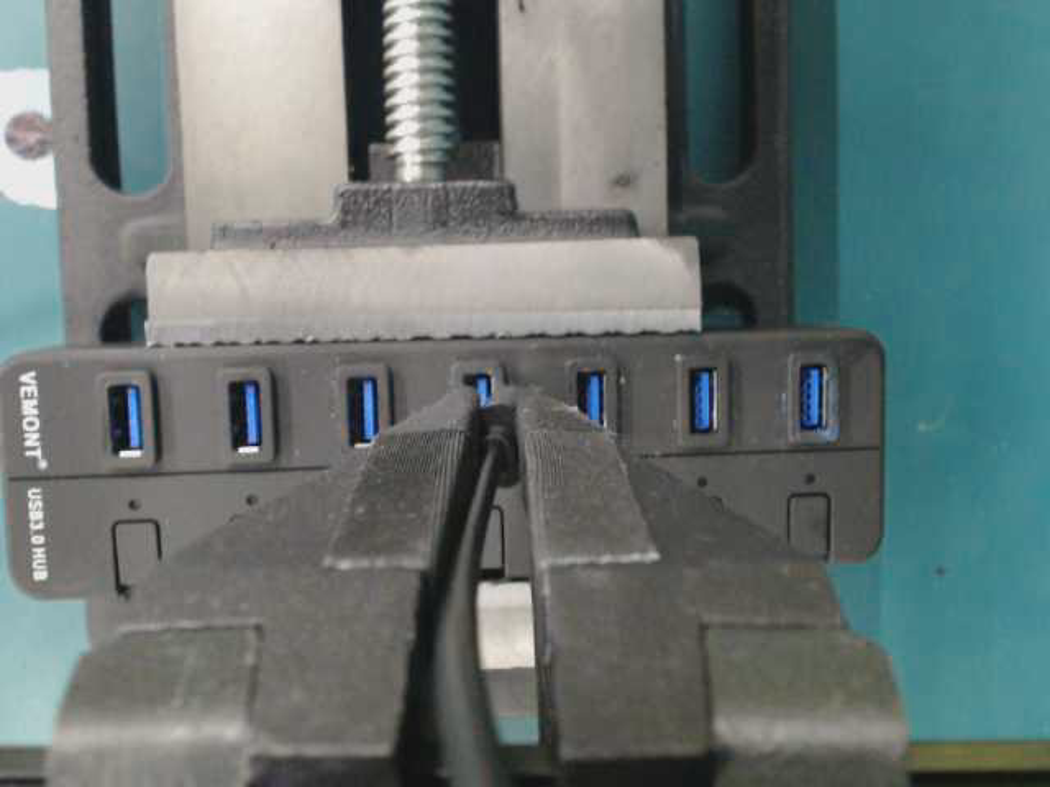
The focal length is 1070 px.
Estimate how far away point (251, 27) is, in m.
0.21
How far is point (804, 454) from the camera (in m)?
0.20
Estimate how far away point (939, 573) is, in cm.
26.4
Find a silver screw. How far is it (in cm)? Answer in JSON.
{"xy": [417, 25], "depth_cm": 19.8}
